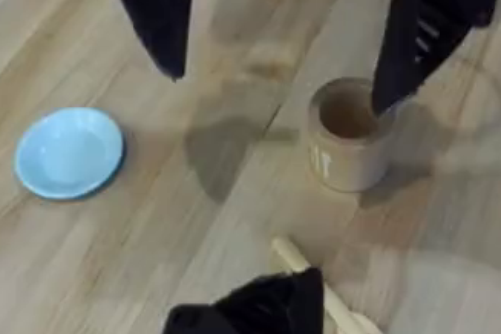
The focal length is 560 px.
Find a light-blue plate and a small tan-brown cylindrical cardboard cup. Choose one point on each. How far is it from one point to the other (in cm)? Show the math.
Light-blue plate: at (72, 144), depth ≈ 42.5 cm
Small tan-brown cylindrical cardboard cup: at (354, 157), depth ≈ 36.6 cm
Difference in the image plane ≈ 21.2 cm
Depth difference = 42.5 - 36.6 = 5.9 cm
Distance = √(difference in the image plane² + depth difference²) = √(21.2² + 5.9²) = 22.0 cm
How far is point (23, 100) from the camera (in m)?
0.45
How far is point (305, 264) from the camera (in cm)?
38.0
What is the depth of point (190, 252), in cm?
39.1
